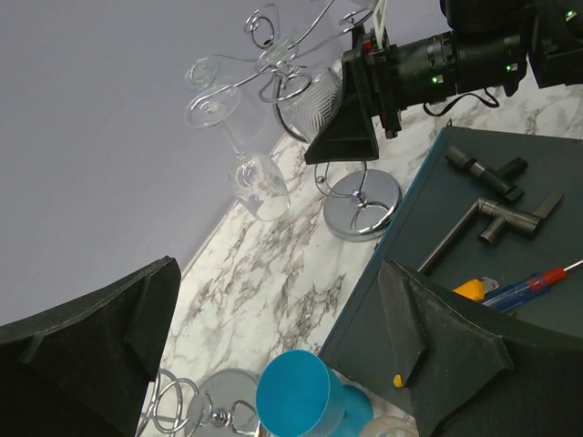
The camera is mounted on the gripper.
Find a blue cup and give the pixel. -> x=301, y=396
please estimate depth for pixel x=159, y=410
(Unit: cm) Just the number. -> 60.5
